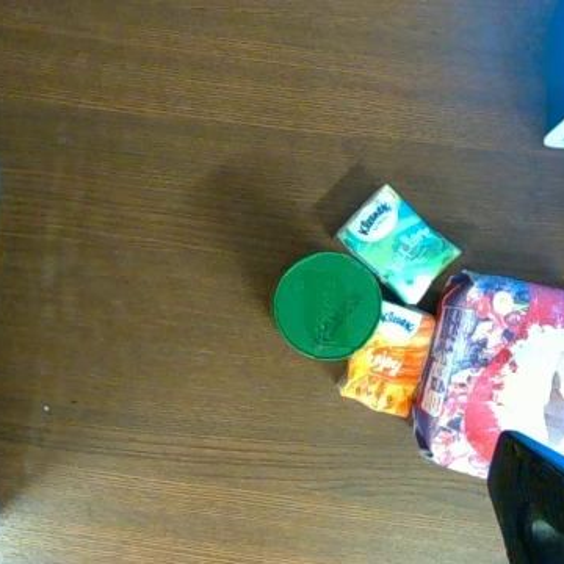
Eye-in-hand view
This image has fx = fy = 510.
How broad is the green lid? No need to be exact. Around 6 centimeters
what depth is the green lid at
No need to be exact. Around 31 centimeters
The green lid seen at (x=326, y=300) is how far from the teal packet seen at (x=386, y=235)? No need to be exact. Around 8 centimeters
